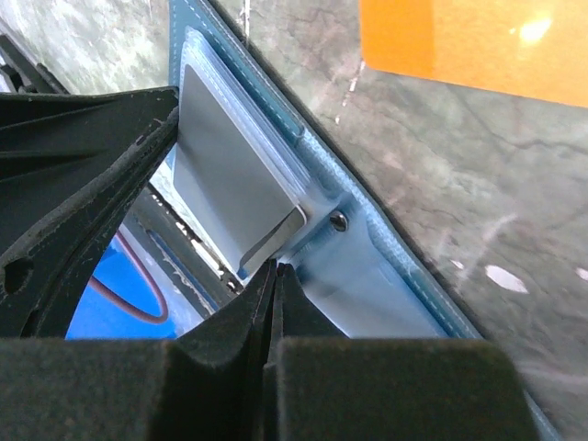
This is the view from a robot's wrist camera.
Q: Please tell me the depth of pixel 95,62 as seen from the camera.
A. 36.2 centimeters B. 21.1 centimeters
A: B
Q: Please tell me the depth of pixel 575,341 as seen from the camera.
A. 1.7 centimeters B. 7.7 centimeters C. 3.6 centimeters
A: B
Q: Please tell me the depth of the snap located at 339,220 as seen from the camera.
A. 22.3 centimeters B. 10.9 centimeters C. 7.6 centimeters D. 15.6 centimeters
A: B
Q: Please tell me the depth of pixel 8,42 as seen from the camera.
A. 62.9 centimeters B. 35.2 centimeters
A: B
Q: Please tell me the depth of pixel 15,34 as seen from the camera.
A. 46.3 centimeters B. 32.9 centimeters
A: B
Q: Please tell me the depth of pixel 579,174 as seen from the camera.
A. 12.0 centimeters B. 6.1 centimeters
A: B
